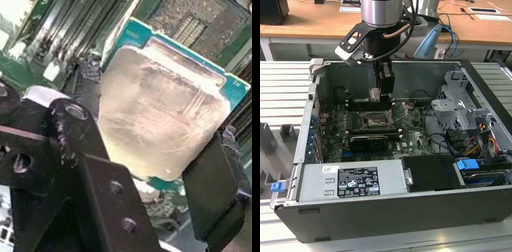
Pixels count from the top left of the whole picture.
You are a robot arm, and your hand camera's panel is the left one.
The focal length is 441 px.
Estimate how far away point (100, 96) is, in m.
0.130
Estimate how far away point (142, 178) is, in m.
0.158
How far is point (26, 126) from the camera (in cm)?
10.9
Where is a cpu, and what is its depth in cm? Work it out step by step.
Location: (158, 118)
Opposite edges: (102, 76), (210, 140)
Size in the image = sqrt((210 - 102)^2 + (140 - 76)^2) = 126 px
Physical size: about 4.2 cm
Depth = focal length * physical size / size in the image = 441 * 4.2 / 126 = 14.7 cm
